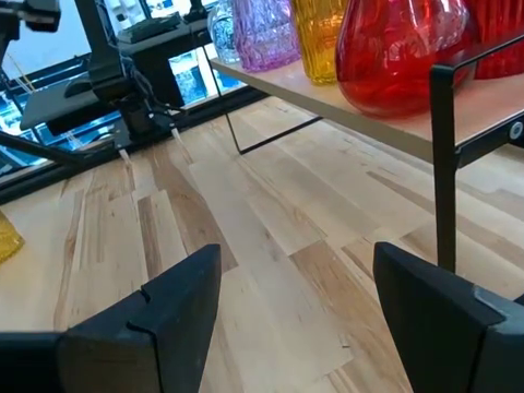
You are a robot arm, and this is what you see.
Input: How far do I shift left or right to line up with the tall pink-purple vase at x=266, y=45 (centimetres)? Number only. Use signs: + is left.
Output: 1.1
Input: Distance and direction, both horizontal and vertical, from the gripper's aim to the red vase at x=401, y=34 (centimetres)? Number only. Count left and down as positive.
Output: -5.1, -6.9
Input: Ignoring left-right and up-down, how far ahead of the fingers along the gripper's axis is the tall pink-purple vase at x=266, y=45 (centimetres)? Number only.
Output: 26.2
Input: How far ahead of your fingertips is the red vase at x=401, y=34, counting only the way the gripper faces (centimetres)? Number only.
Output: 8.1
